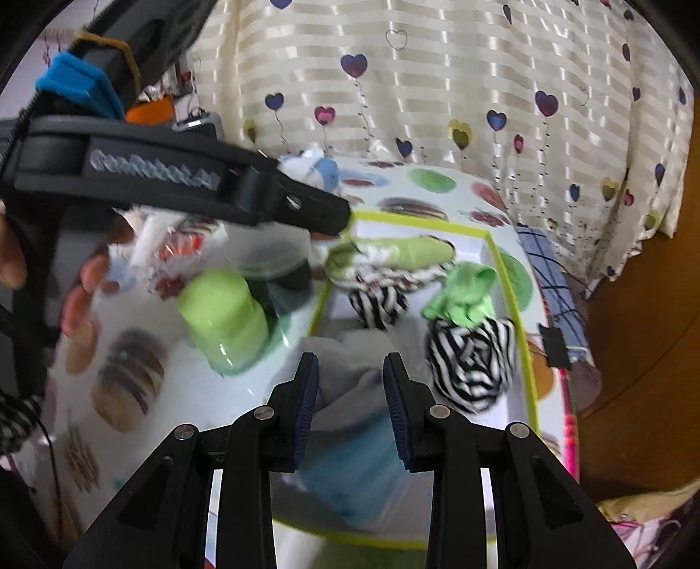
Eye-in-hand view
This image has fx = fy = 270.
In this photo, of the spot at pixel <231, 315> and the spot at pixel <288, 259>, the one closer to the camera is the spot at pixel <231, 315>.
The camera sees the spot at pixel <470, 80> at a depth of 39.0 centimetres.
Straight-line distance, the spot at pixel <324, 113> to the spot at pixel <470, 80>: 33.5 centimetres.
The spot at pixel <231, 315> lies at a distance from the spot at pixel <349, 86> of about 59.2 centimetres.
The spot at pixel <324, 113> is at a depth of 50.9 centimetres.
